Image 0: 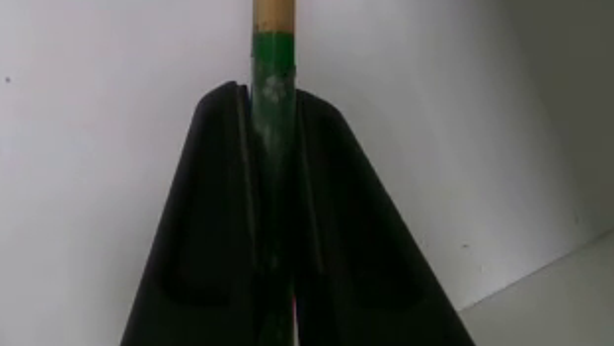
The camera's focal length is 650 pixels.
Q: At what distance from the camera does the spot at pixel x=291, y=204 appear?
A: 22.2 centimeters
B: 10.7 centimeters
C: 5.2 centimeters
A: B: 10.7 centimeters
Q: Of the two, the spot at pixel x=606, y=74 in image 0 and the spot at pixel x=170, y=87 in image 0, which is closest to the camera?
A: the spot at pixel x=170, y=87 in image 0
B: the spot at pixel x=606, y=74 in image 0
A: A: the spot at pixel x=170, y=87 in image 0
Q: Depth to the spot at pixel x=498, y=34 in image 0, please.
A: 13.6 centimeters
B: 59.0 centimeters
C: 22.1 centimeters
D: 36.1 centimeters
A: C: 22.1 centimeters
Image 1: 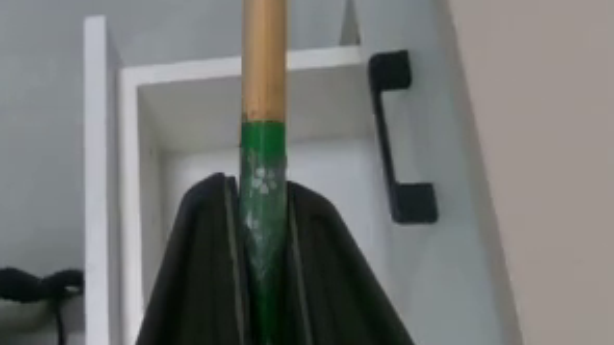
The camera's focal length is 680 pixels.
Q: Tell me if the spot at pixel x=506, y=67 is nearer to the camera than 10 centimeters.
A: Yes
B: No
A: B: No
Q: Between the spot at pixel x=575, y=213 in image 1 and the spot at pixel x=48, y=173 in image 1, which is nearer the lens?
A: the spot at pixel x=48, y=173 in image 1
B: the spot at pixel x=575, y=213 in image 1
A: B: the spot at pixel x=575, y=213 in image 1
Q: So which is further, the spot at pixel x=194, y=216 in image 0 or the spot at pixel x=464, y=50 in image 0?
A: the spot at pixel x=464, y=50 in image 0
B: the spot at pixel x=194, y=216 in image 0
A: A: the spot at pixel x=464, y=50 in image 0
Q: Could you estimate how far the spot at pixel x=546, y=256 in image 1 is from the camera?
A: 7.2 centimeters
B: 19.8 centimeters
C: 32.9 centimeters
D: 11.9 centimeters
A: B: 19.8 centimeters
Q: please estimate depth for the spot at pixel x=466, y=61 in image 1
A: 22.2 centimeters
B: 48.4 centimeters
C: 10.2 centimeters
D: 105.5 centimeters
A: A: 22.2 centimeters
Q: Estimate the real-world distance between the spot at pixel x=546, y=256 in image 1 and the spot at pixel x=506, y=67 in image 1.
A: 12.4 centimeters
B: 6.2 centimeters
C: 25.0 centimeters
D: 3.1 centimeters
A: B: 6.2 centimeters
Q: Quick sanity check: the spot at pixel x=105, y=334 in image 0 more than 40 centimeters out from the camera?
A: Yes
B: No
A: B: No
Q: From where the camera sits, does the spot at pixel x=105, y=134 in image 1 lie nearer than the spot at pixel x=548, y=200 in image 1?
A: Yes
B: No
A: B: No
